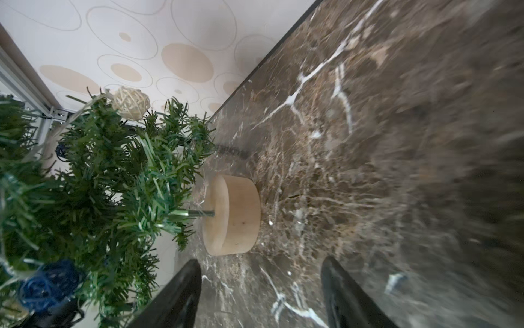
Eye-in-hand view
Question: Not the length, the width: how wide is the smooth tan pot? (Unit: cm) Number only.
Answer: 6.5

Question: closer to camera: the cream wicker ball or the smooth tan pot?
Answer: cream wicker ball

